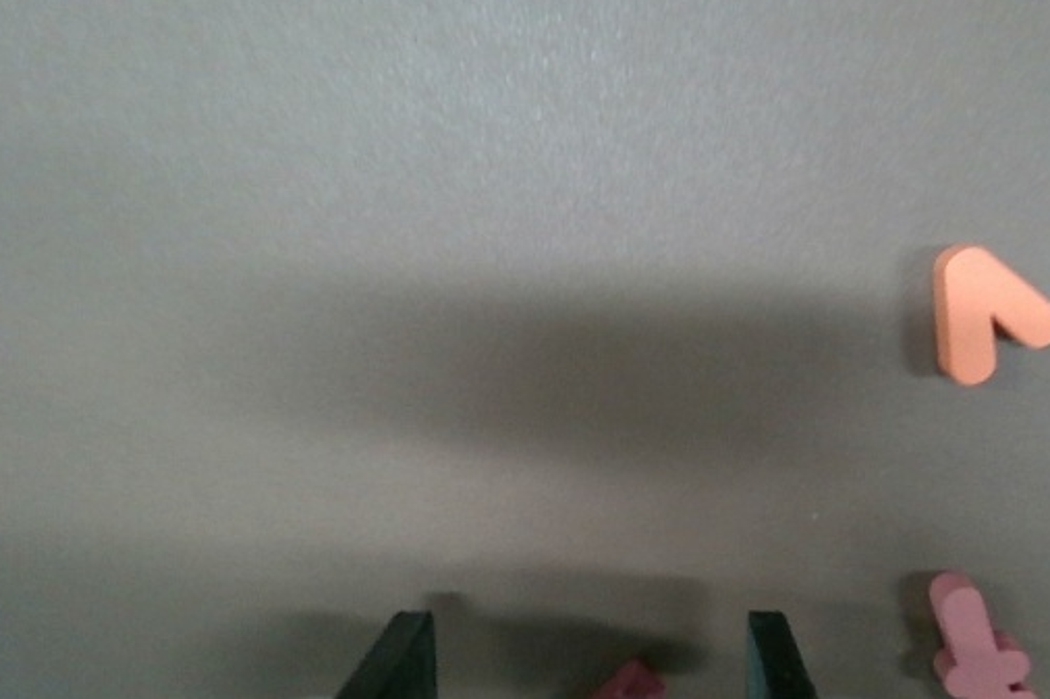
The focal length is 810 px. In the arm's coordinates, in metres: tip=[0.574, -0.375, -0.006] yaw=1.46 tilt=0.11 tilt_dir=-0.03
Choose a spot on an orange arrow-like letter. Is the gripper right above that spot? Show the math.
Orange arrow-like letter: pixel (986, 312)
Spot straight below the gripper: (588, 647)
Offset right in the picture ≈ 0.076 m
Offset up in the picture ≈ 0.069 m
Picture right, in the arm's axes = (cos(yaw), sin(yaw)) = (cos(1.46), sin(1.46)) = (0.111, 0.994)
Picture up, in the arm's axes = (-sin(yaw), cos(yaw)) = (-0.994, 0.111)
Move = offset right × picture right + offset up × picture up = 0.076 × (0.111, 0.994) + 0.069 × (-0.994, 0.111) = (-0.060, 0.083) m
Target = tip + move = (0.574, -0.375) + (-0.060, 0.083) = (0.514, -0.292) m
Length of the move = √((-0.060)² + 0.083²) = 0.102 m
Lined up (within 0.02 m)? 0.102 ≥ 0.02, so no
